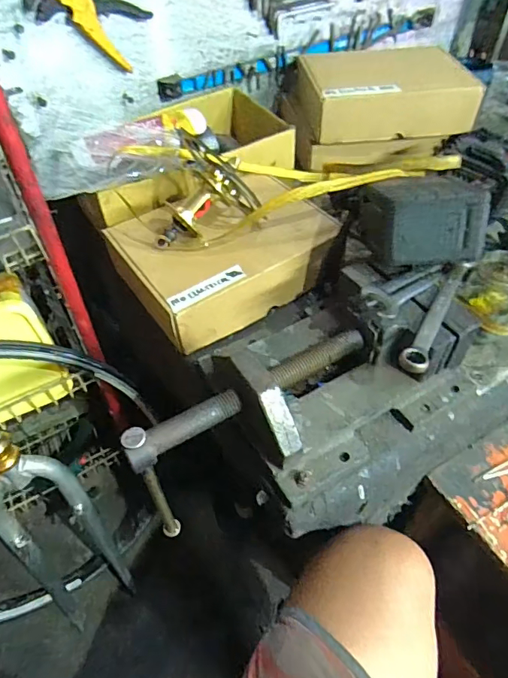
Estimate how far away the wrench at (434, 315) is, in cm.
47.4
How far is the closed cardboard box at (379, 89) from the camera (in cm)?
78.8
